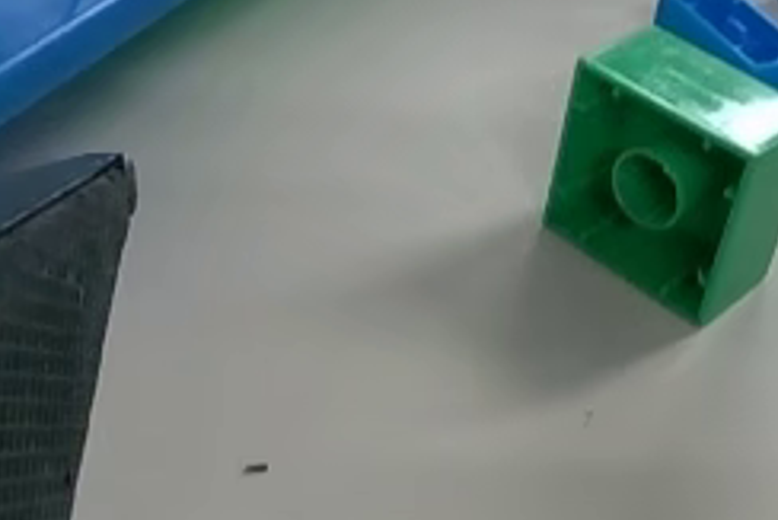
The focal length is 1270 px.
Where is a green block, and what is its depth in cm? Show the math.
Position in the image: (680, 154)
Edge pixels: (616, 274), (727, 66)
Size in pixels = √((727 − 616)² + (274 − 66)²) = 236 px
Real size ≈ 3.4 cm
Depth = focal length × real size ÷ size in pixels = 1270 × 3.4 ÷ 236 = 18.3 cm
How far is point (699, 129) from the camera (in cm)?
16.5
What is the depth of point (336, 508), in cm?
14.3
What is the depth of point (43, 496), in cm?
8.2
